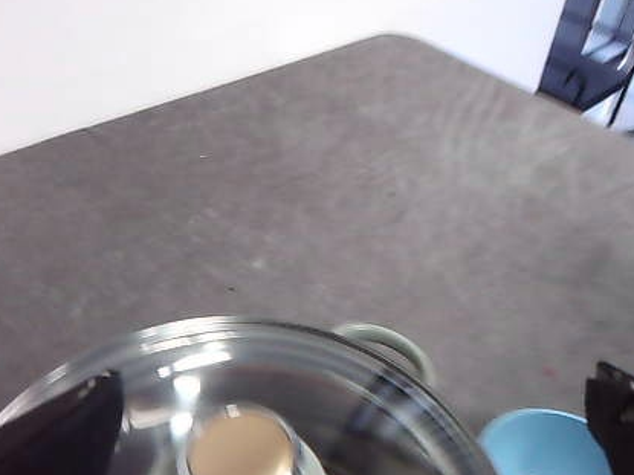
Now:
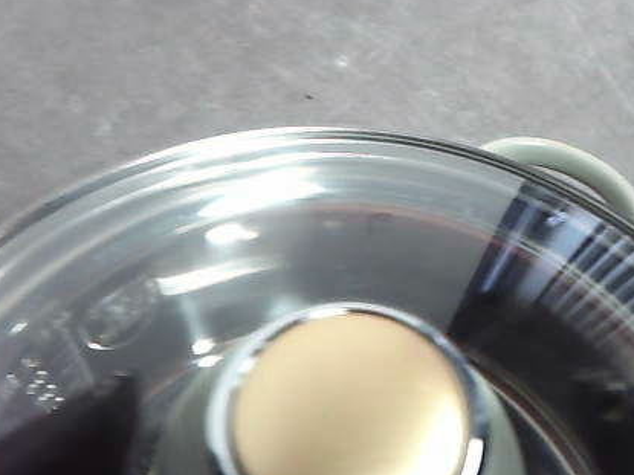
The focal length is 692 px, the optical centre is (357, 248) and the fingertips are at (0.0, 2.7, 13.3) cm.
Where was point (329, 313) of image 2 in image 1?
[240, 415]
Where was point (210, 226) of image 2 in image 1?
[163, 380]
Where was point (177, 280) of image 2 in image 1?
[144, 418]
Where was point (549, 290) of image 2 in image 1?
[367, 417]
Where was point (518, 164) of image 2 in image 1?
[353, 341]
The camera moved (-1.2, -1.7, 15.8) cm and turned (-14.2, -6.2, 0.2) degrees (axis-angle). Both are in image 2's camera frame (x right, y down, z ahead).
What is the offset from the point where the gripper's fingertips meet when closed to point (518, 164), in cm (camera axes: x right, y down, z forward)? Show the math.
In image 1: (353, 341)
Lens distortion: small
Without the rotation = (353, 341) rotated by (14.2, 6.2, -0.2) degrees = (428, 168)
Shift in x = 428 − 518 = -90 px
Pixels from centre = 428 − 357 = 71 px
Depth = (focal length × move right − pixels from centre × move ahead) / shift = (692 × (-1.2) − 71 × 15.8) / (-90) = (-830.4 − 1121.8) / (-90) = -1952.2 / (-90) = 21.7 cm
Right of the camera = (x − centre x) × depth / focal length = (518 − 357) × 21.7 / 692 = 5.0 cm
Down from the camera = (y − centre y) × depth / focal length = (164 − 248) × 21.7 / 692 = -2.6 cm
Offset = (right, down, depth) − fingertips = (5.0, -2.6, 21.7) − (0.0, 2.7, 13.3) = (5.0, -5.3, 8.4) cm
Is that point where the fingertips would close? no
